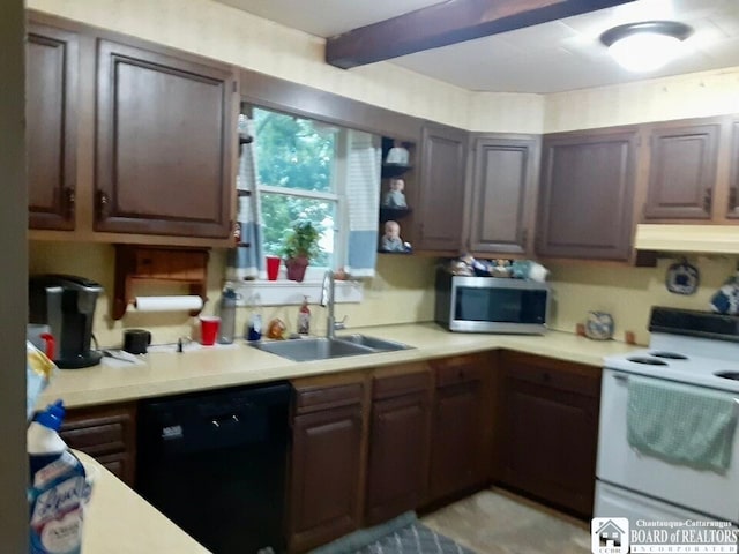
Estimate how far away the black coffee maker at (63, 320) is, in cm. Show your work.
Endpoints: (65, 274), (65, 369)
True span ≈ 32.7 cm
Span in the image = 369 - 274 = 95 px
Focal length ≈ 610 px
Distance from the camera = focal length · true span / span in the image = 610 · 32.7 / 95 = 210.0 cm
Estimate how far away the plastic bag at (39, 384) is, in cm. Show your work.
Endpoints: (27, 340), (27, 421)
True span ≈ 9.8 cm
Span in the image = 421 - 340 = 81 px
Distance from the camera = focal length · true span / span in the image = 610 · 9.8 / 81 = 73.8 cm
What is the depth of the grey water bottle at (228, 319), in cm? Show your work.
Endpoints: (229, 286), (225, 344)
True span ≈ 26.5 cm
Span in the image = √((229 - 225)² + (344 - 286)²) = 58 px
Distance from the camera = focal length · true span / span in the image = 610 · 26.5 / 58 = 278.7 cm
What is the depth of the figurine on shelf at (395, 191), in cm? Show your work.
Endpoints: (395, 178), (395, 208)
True span ≈ 17.0 cm
Span in the image = 208 - 178 = 30 px
Distance from the camera = focal length · true span / span in the image = 610 · 17.0 / 30 = 345.7 cm
